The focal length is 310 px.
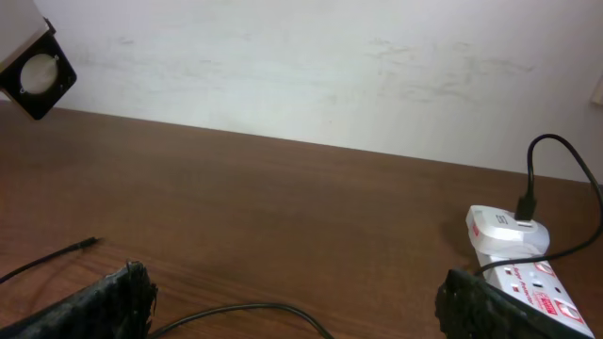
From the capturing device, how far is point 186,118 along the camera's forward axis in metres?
0.70

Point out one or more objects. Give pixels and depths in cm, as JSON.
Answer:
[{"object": "counter", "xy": [282, 207], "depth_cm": 43.8}, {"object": "socket", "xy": [532, 282], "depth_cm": 29.8}, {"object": "phone", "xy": [34, 72], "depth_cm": 30.2}, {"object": "adapter", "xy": [498, 226], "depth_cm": 32.5}]

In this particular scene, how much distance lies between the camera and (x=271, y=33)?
569 millimetres

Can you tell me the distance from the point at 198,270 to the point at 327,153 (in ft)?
1.17

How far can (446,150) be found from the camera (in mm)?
588

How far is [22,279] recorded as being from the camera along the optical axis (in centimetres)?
30.6

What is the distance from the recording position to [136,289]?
8.7 cm

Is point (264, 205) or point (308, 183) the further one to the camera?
point (308, 183)

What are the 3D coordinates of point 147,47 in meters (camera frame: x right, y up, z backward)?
(-0.319, 0.255, -0.641)

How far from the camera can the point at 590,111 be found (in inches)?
19.75

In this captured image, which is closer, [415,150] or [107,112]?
[415,150]

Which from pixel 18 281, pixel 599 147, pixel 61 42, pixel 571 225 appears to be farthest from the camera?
pixel 61 42

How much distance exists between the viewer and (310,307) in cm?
29.3

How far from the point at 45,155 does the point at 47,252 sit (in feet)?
0.97

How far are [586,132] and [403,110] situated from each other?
0.990ft

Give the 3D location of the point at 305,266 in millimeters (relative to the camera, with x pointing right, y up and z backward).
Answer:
(8, -109, -338)

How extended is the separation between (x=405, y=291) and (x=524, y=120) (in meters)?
0.42

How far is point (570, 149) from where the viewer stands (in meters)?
0.52
